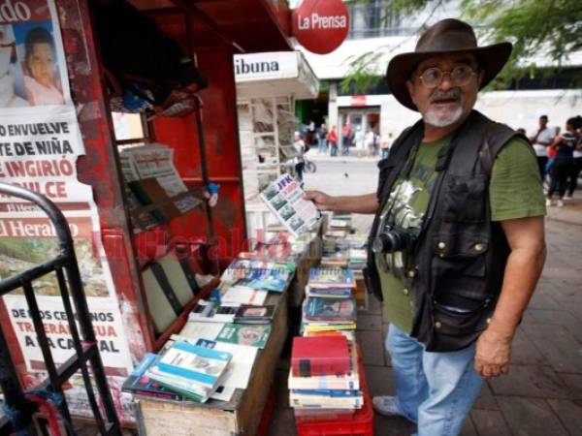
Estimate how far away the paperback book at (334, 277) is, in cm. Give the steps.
Edges: (309, 277), (355, 277)
Physical size ≈ 37.0 cm
Size in the image = 355 - 309 = 46 px
Focal length ≈ 330 px
Distance from the camera = focal length × physical size / size in the image = 330 × 37.0 / 46 = 265.4 cm
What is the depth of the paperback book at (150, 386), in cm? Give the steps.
Edges: (121, 387), (181, 397)
Physical size ≈ 28.1 cm
Size in the image = √((181 - 121)² + (397 - 387)²) = 61 px
Distance from the camera = focal length × physical size / size in the image = 330 × 28.1 / 61 = 152.0 cm
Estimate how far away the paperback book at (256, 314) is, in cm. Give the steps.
Edges: (235, 314), (273, 314)
Physical size ≈ 24.0 cm
Size in the image = 273 - 235 = 38 px
Distance from the camera = focal length × physical size / size in the image = 330 × 24.0 / 38 = 208.4 cm
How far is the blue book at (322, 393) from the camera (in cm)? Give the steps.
Edges: (292, 393), (360, 393)
Physical size ≈ 35.0 cm
Size in the image = 360 - 292 = 68 px
Distance from the camera = focal length × physical size / size in the image = 330 × 35.0 / 68 = 169.9 cm
